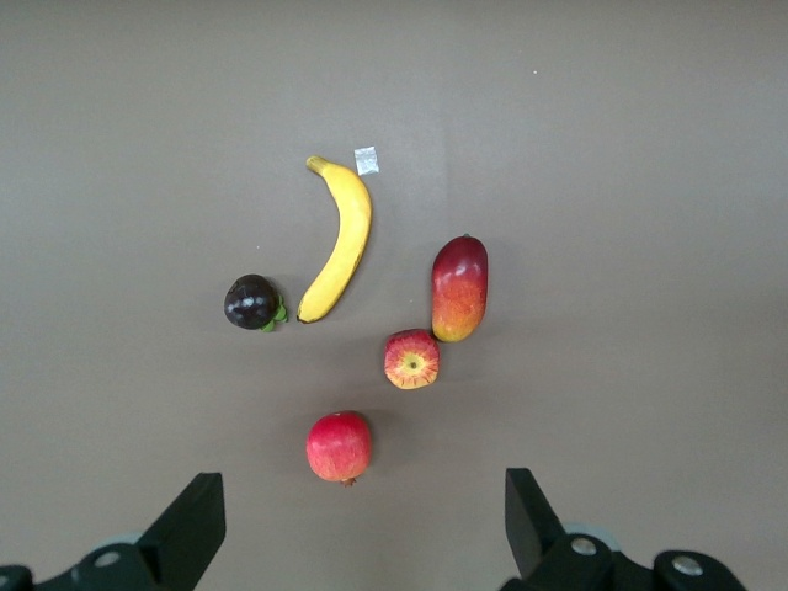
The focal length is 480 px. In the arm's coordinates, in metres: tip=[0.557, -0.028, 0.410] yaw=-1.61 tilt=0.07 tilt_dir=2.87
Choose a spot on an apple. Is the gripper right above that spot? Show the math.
Apple: pixel (411, 360)
Where the gripper would land: (394, 298)
Offset right in the picture: about 0.018 m
Offset up in the picture: about -0.060 m
Picture right, in the arm's axes = (cos(yaw), sin(yaw)) = (cos(-1.61), sin(-1.61)) = (-0.039, -0.999)
Picture up, in the arm's axes = (-sin(yaw), cos(yaw)) = (0.999, -0.039)
Move = offset right * picture right + offset up * picture up = 0.018 * (-0.039, -0.999) + (-0.060) * (0.999, -0.039) = (-0.061, -0.016) m
Target = tip + move = (0.557, -0.028) + (-0.061, -0.016) = (0.496, -0.044) m
Distance to move = sqrt((-0.061)^2 + (-0.016)^2) = 0.063 m
Lined up (within 0.02 m)? 0.063 >= 0.02, so no
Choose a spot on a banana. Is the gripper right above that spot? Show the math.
Banana: pixel (349, 191)
Where the gripper would land: (394, 298)
Offset right in the picture: about -0.048 m
Offset up in the picture: about 0.125 m
Picture right, in the arm's axes = (cos(yaw), sin(yaw)) = (cos(-1.61), sin(-1.61)) = (-0.039, -0.999)
Picture up, in the arm's axes = (-sin(yaw), cos(yaw)) = (0.999, -0.039)
Move = offset right * picture right + offset up * picture up = -0.048 * (-0.039, -0.999) + 0.125 * (0.999, -0.039) = (0.127, 0.043) m
Target = tip + move = (0.557, -0.028) + (0.127, 0.043) = (0.684, 0.015) m
Distance to move = sqrt(0.127^2 + 0.043^2) = 0.134 m
Lined up (within 0.02 m)? 0.134 >= 0.02, so no
